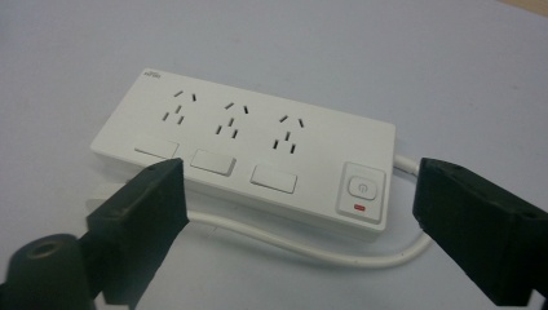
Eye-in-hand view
- How long do you think the power strip is, in millimetres? Digits only.
= 210
